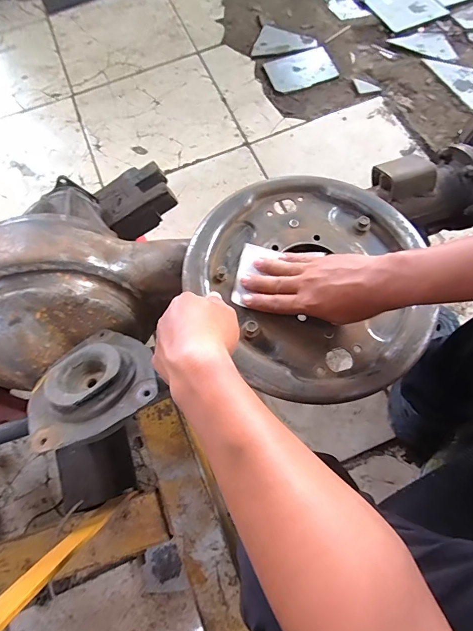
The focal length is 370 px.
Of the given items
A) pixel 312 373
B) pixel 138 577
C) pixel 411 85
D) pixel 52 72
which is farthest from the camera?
pixel 52 72

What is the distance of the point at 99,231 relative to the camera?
479 mm

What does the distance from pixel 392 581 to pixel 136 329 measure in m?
0.387

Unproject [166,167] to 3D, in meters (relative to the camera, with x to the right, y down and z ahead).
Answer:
(-0.184, -0.396, 0.971)

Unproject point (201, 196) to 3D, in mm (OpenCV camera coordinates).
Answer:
(-88, -304, 933)

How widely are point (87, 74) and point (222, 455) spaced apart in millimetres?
1267

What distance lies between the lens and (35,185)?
3.191ft

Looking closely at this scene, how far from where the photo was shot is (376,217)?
48.0cm

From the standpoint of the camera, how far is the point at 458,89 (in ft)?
3.190

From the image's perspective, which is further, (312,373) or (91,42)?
(91,42)

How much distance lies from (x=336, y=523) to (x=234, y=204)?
372 mm

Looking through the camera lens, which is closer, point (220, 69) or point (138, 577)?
point (138, 577)

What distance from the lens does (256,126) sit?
990 mm

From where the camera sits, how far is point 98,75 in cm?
109.0

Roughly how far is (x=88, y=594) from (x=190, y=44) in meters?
1.386

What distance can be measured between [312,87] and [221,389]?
3.455 ft

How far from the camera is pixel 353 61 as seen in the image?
3.409ft

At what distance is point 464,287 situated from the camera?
0.322 metres

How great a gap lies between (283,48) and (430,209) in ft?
2.812

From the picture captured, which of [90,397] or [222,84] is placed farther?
[222,84]

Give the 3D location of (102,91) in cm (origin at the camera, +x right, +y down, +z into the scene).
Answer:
(-39.0, -65.7, 106.7)

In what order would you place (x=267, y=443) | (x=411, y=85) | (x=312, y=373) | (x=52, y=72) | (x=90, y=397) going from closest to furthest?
(x=267, y=443)
(x=90, y=397)
(x=312, y=373)
(x=411, y=85)
(x=52, y=72)

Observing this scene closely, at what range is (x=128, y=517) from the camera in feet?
1.822
